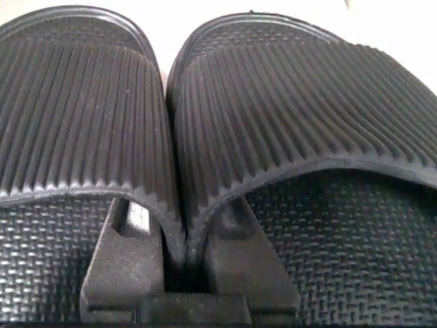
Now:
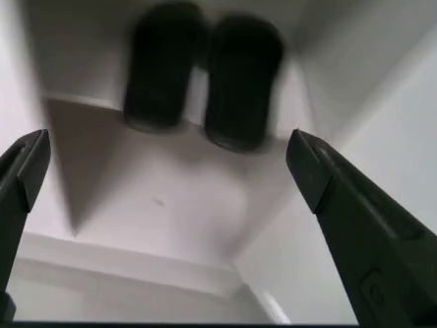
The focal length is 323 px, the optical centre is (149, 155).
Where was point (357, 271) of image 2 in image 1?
on the gripper
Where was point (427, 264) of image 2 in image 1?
on the gripper
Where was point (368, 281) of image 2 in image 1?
on the gripper
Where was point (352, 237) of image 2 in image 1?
on the gripper
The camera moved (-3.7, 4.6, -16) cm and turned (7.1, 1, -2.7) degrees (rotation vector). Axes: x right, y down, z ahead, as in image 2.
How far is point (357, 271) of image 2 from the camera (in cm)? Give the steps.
In image 1: it moves with the camera, so can't triangulate
Depth by eye ≈ 8.7 cm
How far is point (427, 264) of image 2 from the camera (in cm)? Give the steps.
In image 1: it moves with the camera, so can't triangulate
Depth by eye ≈ 7.0 cm
